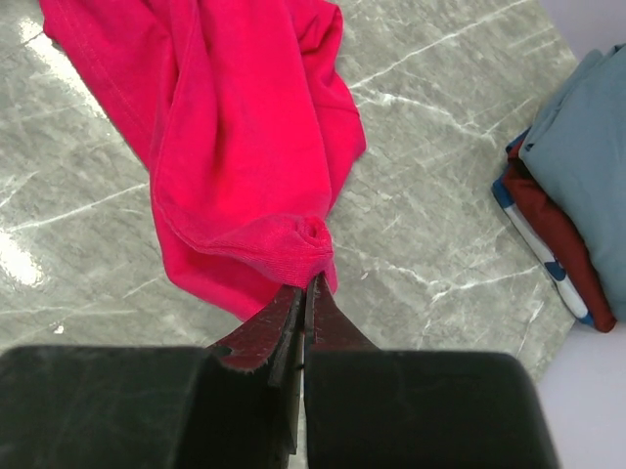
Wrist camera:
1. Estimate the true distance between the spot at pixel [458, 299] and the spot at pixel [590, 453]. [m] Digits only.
0.204
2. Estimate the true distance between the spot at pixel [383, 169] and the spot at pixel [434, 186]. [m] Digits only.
0.064
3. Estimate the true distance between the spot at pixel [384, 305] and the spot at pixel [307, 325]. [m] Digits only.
0.309
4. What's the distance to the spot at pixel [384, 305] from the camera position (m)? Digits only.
0.390
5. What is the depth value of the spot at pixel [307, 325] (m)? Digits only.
0.093
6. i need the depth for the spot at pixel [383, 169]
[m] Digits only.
0.398
